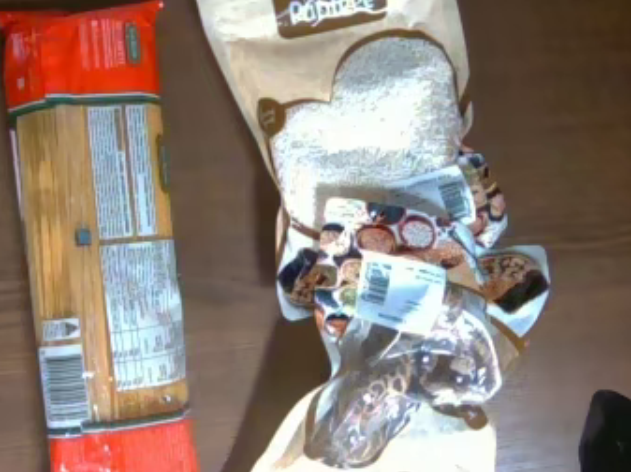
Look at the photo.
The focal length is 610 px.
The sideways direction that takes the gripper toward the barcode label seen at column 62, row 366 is left.
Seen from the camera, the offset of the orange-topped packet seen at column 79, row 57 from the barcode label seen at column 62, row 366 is 0.2 inches right, 6.7 inches up and 0.4 inches forward.
